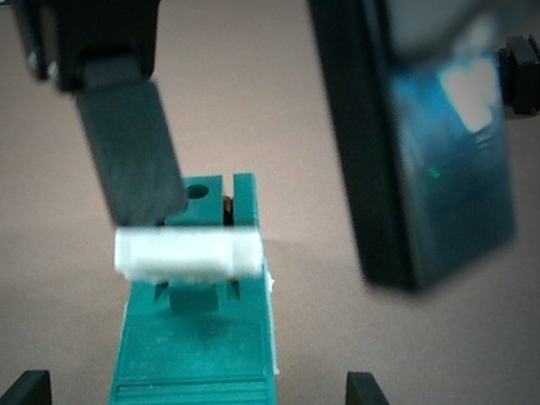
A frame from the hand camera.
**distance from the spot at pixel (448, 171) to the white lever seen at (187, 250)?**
~62 millimetres.

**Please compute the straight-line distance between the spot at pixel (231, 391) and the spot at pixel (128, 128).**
~73 millimetres.

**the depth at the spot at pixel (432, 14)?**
~83 millimetres.

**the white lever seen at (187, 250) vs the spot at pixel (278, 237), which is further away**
The spot at pixel (278, 237).

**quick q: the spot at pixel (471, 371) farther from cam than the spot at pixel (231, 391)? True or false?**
True.

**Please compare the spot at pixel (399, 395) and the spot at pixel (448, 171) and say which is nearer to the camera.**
The spot at pixel (448, 171).

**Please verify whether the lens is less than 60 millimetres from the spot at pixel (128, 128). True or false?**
False.

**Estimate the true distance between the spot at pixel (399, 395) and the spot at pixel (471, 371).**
~26 millimetres.

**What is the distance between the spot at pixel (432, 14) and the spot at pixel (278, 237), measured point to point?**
~147 millimetres.

